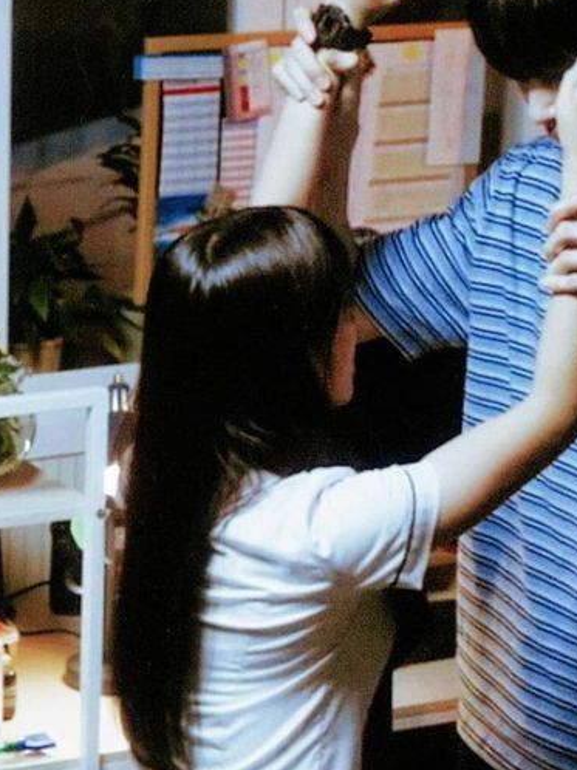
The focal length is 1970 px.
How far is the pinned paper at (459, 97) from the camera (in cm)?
314.5
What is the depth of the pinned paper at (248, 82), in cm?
289.8
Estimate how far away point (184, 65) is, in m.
2.840
